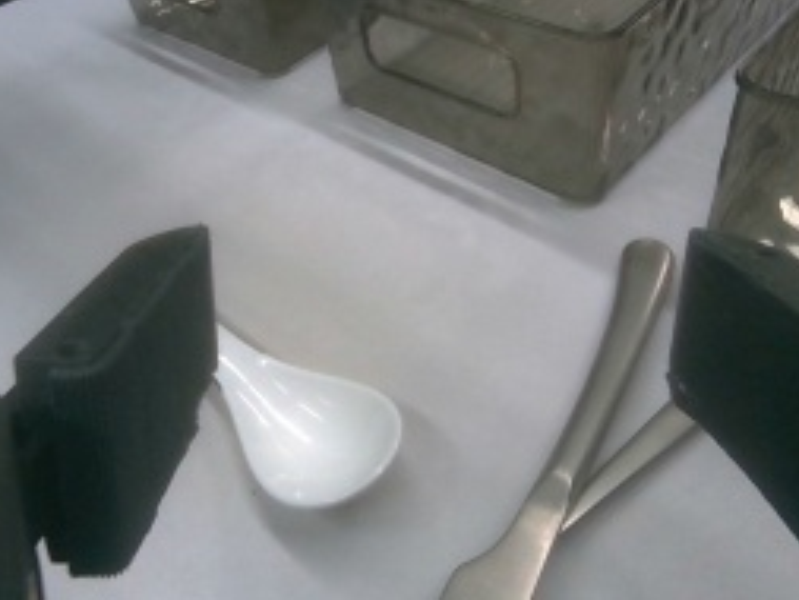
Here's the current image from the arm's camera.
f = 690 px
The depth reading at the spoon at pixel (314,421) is 22.1 cm.
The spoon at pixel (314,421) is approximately 4.0 cm in width.
